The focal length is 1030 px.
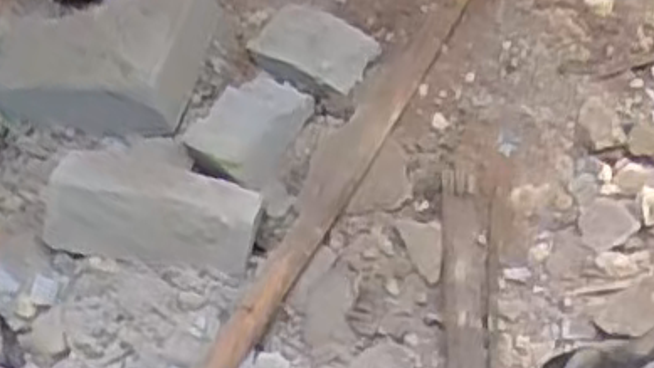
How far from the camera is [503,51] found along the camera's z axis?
1.066 meters

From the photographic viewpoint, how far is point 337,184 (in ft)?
3.295

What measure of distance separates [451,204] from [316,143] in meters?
0.154

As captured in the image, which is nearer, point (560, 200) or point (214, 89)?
point (560, 200)

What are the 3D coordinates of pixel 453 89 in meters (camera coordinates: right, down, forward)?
(0.127, -0.095, 1.047)

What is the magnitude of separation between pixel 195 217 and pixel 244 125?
0.127m

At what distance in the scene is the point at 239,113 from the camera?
1.062 meters

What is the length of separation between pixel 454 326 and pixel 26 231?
17.30 inches

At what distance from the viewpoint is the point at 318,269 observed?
979mm

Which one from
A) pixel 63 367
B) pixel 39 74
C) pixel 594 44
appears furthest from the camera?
pixel 39 74

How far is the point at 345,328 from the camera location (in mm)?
964

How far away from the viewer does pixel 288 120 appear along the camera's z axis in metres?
1.066

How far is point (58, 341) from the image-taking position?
958 mm

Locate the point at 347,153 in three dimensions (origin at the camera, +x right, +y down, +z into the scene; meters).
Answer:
(0.020, -0.030, 1.017)

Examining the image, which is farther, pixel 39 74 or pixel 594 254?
pixel 39 74

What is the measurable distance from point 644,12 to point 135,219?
0.557 m

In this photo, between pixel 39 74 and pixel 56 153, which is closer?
pixel 56 153

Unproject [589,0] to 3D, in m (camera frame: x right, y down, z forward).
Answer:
(0.273, -0.191, 1.087)

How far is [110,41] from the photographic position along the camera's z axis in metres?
1.142

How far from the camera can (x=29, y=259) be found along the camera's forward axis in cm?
101.1

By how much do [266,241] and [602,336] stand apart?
0.333 metres

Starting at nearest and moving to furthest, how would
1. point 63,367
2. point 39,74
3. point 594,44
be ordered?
point 63,367
point 594,44
point 39,74

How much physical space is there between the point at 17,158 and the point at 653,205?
662 millimetres
